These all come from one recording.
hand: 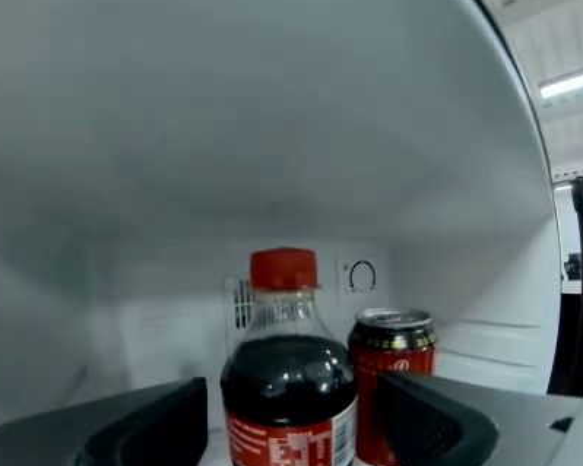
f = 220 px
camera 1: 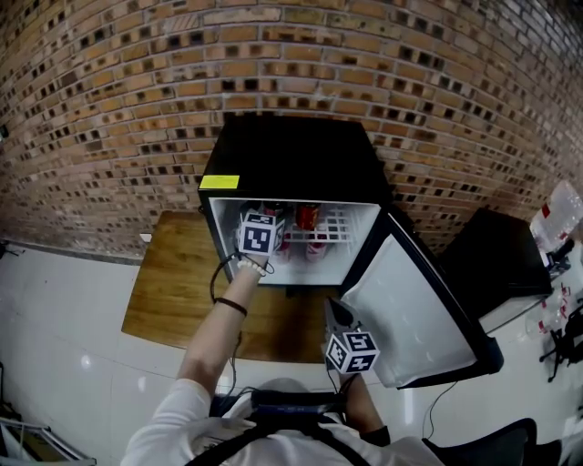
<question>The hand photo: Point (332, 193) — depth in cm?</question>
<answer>around 11.1 centimeters</answer>
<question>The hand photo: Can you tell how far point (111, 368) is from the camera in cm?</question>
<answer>around 12.5 centimeters</answer>
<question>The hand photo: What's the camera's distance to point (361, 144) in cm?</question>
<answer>around 6.9 centimeters</answer>
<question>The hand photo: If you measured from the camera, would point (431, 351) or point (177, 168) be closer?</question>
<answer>point (177, 168)</answer>
